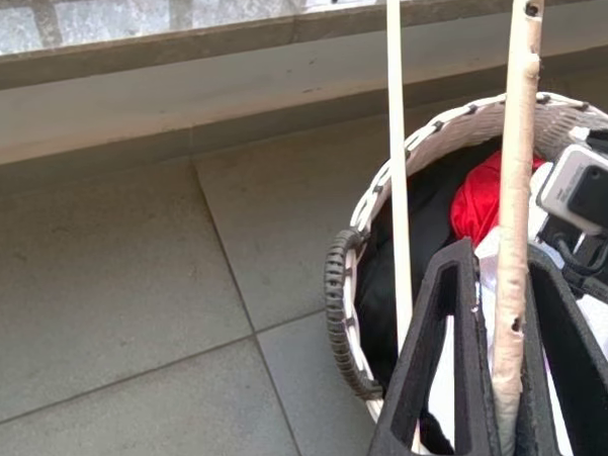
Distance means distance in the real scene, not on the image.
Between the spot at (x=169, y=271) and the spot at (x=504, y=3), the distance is 49.2 cm.
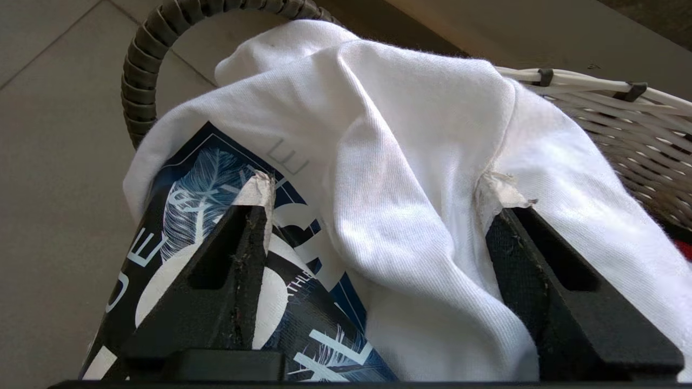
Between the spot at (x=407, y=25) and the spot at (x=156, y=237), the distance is 49.7 cm.
